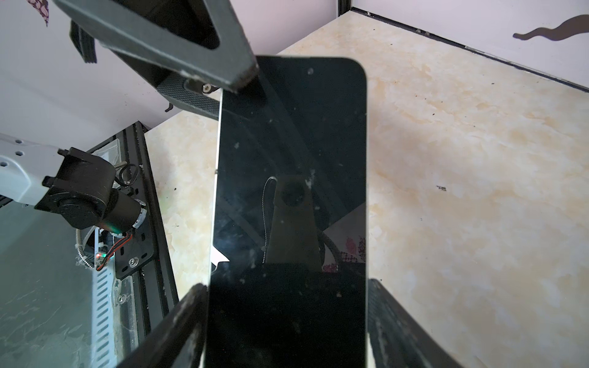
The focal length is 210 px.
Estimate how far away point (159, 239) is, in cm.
36.7
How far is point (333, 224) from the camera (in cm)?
8.7
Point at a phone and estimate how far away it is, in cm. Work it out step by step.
Pixel: (287, 297)
Endpoints: (214, 211), (366, 213)
Size in the image = √((366 - 214)² + (213 - 211)²) = 152 px
Actual size ≈ 6.5 cm
Depth = focal length × actual size / size in the image = 210 × 6.5 / 152 = 9.0 cm
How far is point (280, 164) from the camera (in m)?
0.091
